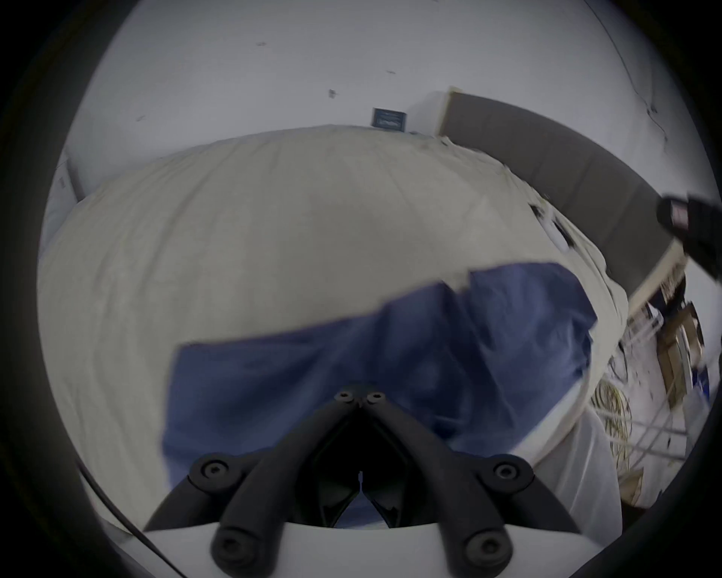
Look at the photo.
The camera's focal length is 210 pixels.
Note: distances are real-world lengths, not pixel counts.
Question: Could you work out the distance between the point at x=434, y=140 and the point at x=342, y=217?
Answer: 0.828 m

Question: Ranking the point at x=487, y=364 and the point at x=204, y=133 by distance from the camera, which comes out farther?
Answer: The point at x=204, y=133

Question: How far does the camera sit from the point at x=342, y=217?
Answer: 0.271 m

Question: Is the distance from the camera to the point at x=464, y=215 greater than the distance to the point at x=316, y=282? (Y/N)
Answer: Y

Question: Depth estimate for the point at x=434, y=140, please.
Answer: 0.764 m

